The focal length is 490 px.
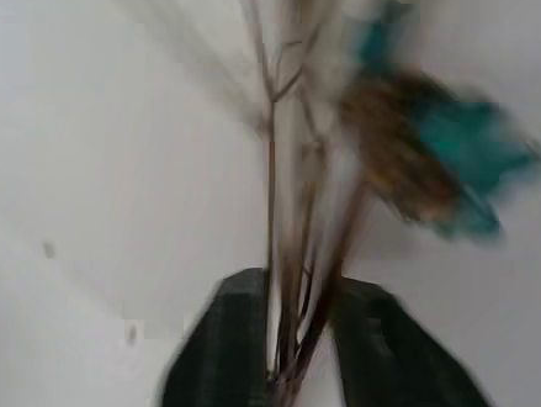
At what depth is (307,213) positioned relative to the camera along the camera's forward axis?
0.338 ft

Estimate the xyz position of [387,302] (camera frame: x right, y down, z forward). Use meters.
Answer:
(0.020, 0.017, 0.084)

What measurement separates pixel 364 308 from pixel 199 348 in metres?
0.029

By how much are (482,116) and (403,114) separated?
1.5 centimetres

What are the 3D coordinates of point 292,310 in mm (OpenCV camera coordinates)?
(5, 22, 100)

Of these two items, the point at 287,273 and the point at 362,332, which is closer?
the point at 362,332

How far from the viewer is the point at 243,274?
92 millimetres

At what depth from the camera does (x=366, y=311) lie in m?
0.082

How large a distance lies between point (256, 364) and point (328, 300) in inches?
1.21

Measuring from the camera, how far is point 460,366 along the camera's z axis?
7.3 cm

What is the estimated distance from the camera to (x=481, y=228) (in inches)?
3.60

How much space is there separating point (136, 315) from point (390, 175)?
0.077 meters

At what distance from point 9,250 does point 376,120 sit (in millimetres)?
105

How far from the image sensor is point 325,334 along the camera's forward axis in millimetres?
103

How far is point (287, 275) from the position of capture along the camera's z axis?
0.103 meters

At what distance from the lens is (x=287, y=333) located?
0.325ft

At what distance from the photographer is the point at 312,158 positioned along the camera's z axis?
10.2 cm

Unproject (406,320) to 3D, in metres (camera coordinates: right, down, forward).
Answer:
(0.023, 0.019, 0.080)
